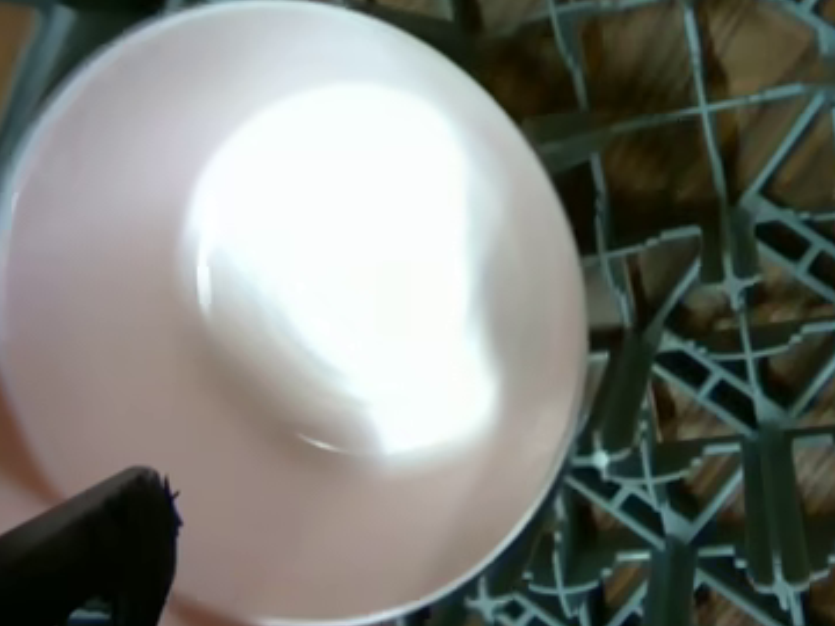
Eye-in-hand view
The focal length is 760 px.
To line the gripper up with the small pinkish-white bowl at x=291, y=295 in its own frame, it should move 5.9 cm left and 2.2 cm down.
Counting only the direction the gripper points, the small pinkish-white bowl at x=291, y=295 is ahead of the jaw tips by 9.5 cm.
